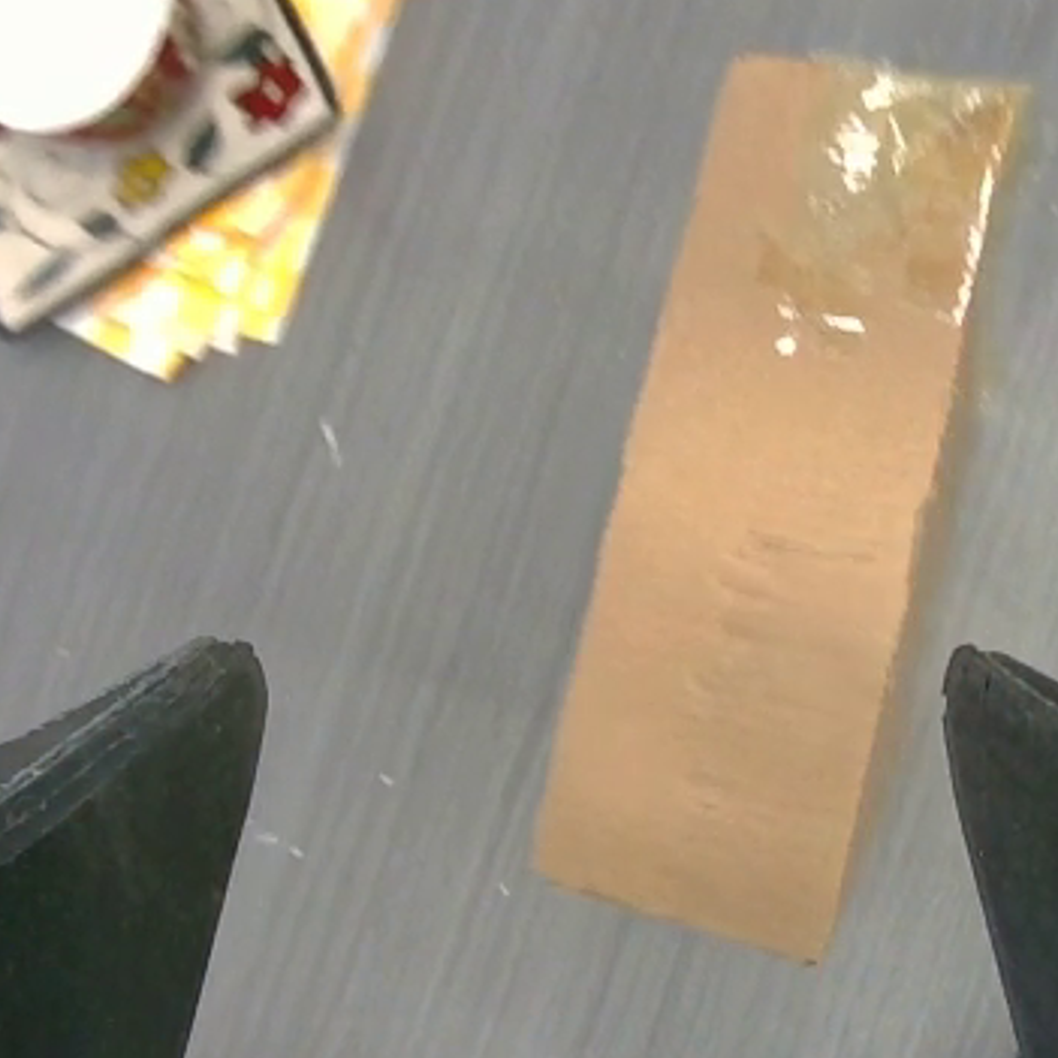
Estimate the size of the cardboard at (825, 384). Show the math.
Physical size ~ 17.7 cm
Opposite edges: (693, 923), (901, 77)
Size in pixels = sqrt((901 - 693)**2 + (923 - 77)**2) = 871 px
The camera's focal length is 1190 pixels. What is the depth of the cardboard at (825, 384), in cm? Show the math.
Distance from the camera = focal length * physical size / size in pixels = 1190 * 17.7 / 871 = 24.2 cm
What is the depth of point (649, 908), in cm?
23.6
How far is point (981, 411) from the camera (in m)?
0.487
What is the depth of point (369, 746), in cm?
54.0
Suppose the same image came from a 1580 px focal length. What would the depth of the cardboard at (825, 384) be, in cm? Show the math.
Distance from the camera = focal length * physical size / size in pixels = 1580 * 17.7 / 871 = 32.1 cm
